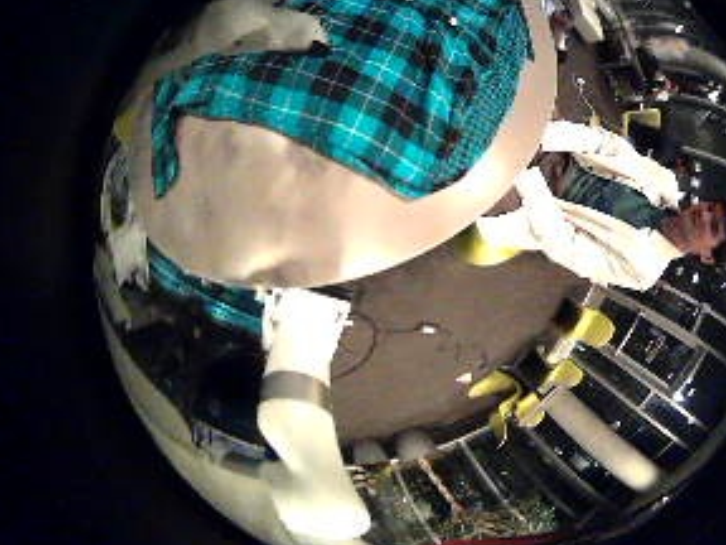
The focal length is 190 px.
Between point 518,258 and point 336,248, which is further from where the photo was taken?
point 518,258

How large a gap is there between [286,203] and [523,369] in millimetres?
3322

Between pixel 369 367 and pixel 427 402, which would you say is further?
pixel 427 402

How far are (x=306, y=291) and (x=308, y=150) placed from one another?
0.699ft

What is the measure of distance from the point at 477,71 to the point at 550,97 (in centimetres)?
19.6

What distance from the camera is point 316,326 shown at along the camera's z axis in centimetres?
32.2

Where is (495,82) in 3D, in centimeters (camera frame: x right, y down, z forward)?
(15.5, -26.1, 13.0)

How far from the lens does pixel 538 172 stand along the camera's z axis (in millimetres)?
313

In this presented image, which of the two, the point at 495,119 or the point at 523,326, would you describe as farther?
the point at 523,326

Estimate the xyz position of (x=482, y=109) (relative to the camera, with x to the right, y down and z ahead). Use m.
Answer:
(0.139, -0.214, 0.155)

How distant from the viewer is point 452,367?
1.64 meters

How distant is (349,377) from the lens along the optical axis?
150.3 centimetres

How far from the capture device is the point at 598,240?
0.24m

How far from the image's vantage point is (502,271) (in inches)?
47.32

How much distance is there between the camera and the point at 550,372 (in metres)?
1.60

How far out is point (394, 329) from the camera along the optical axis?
1.31 meters

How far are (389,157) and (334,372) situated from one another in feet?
5.18

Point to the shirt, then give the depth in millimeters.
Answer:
(379, 89), 148 millimeters
